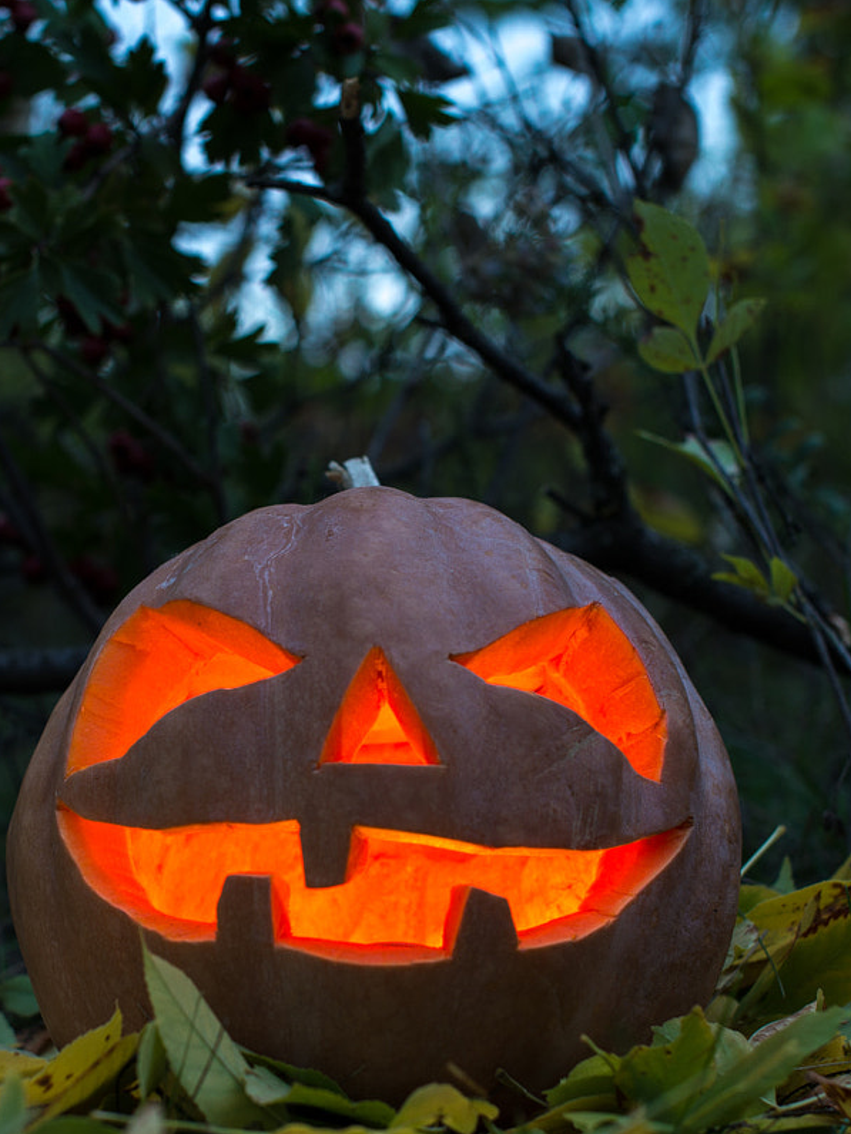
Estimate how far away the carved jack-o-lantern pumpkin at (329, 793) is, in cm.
84.0
